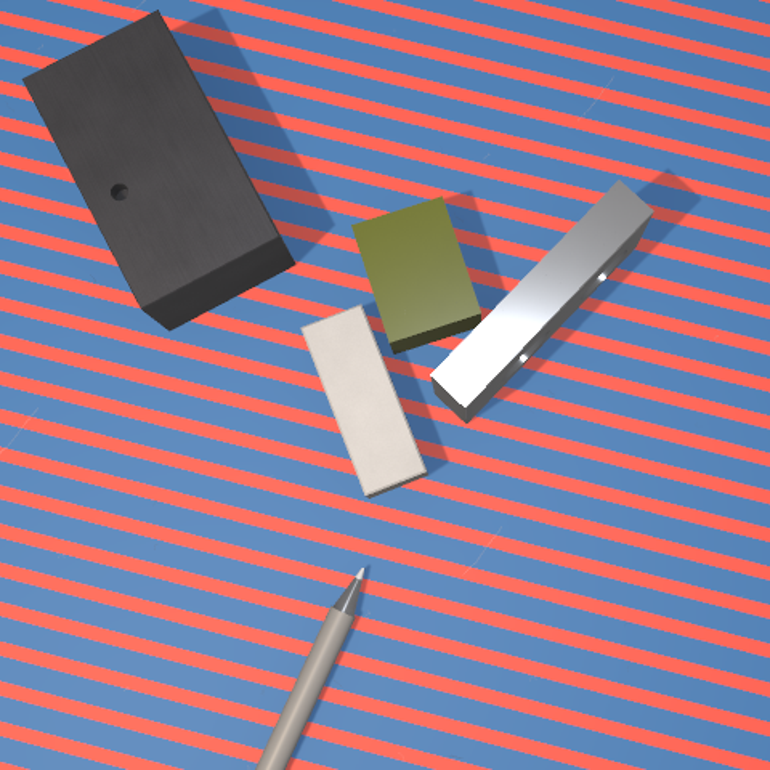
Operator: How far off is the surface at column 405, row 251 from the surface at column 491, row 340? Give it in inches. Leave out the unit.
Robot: 2.7
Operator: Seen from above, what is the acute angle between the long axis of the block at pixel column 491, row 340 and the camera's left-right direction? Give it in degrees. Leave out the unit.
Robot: 46
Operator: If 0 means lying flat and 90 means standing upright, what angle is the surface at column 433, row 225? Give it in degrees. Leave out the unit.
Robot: 0
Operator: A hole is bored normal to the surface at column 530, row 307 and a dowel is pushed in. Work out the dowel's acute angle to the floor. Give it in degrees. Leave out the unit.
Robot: 90
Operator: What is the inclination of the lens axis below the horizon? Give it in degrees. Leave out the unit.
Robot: 81
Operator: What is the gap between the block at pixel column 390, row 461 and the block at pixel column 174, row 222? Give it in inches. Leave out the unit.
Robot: 1.3
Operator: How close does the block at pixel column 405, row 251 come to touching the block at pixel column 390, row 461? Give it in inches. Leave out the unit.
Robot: 0.2
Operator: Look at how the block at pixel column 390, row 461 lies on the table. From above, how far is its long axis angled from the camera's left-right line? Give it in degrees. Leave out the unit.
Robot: 69
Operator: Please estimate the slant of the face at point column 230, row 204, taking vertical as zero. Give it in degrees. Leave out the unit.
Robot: 90
